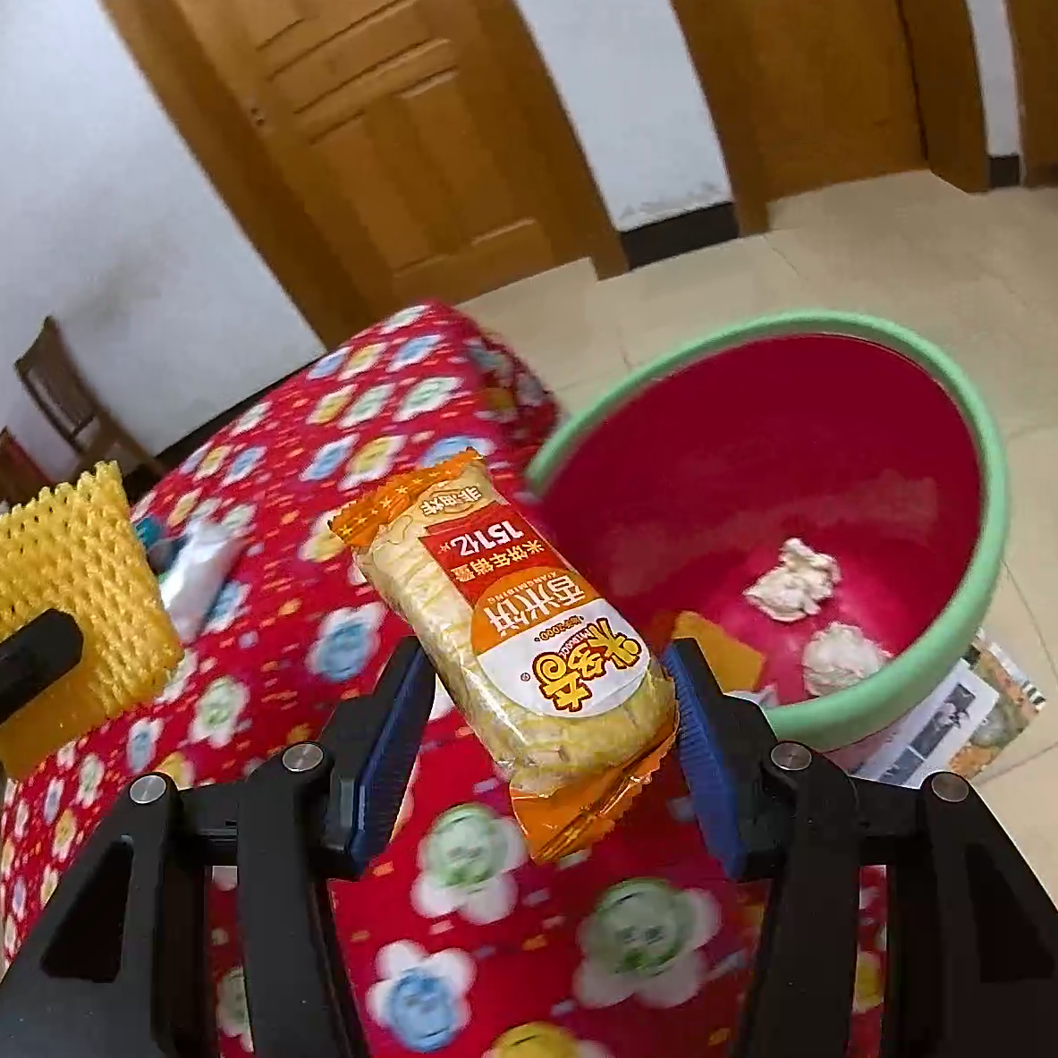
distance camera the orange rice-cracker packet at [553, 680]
10.1 centimeters
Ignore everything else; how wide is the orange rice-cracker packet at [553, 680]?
3.6 centimeters
